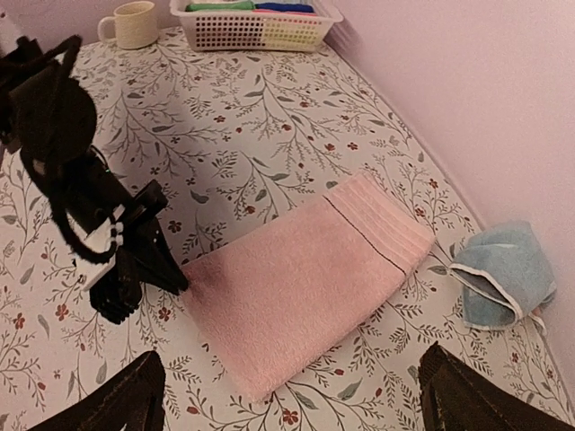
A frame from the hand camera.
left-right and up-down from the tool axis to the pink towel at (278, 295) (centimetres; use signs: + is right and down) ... [-1.1, 11.9]
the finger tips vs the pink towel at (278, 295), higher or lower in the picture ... lower
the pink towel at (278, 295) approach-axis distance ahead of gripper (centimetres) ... 17.9
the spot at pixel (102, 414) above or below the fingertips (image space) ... below
